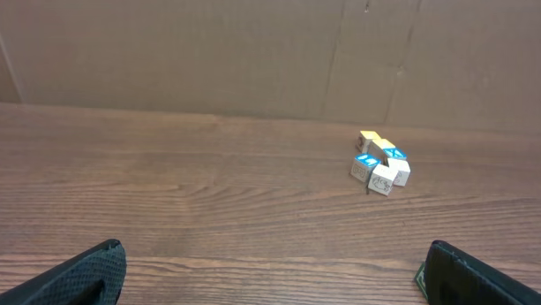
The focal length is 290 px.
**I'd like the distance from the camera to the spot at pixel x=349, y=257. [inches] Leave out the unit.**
12

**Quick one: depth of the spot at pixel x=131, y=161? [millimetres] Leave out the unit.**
429

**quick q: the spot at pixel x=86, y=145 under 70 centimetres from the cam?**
Yes

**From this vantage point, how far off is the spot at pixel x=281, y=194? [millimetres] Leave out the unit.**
389

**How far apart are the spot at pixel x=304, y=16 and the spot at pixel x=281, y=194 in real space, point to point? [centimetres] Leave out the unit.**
35

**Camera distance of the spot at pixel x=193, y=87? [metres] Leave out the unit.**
0.59

